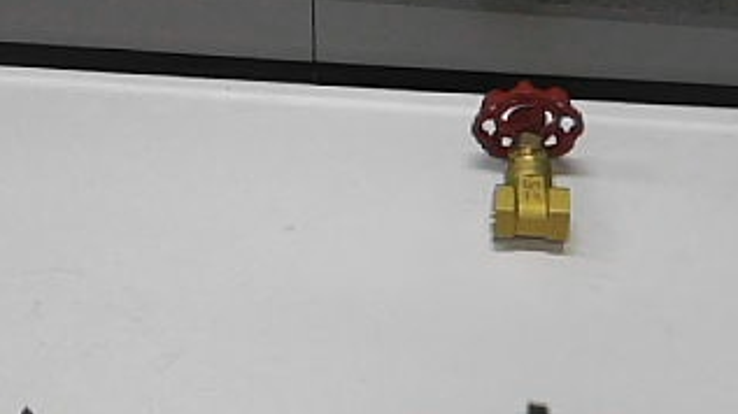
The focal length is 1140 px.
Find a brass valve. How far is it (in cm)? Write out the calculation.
Pixel: (527, 124)
Edges: (519, 237), (531, 84)
Size in pixels = sqrt((531 - 519)^2 + (237 - 84)^2) = 153 px
Actual size ≈ 7.3 cm
Distance from the camera = focal length * actual size / size in pixels = 1140 * 7.3 / 153 = 54.4 cm
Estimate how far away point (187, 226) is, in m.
0.50
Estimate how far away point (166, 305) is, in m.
0.46
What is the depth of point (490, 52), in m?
0.59
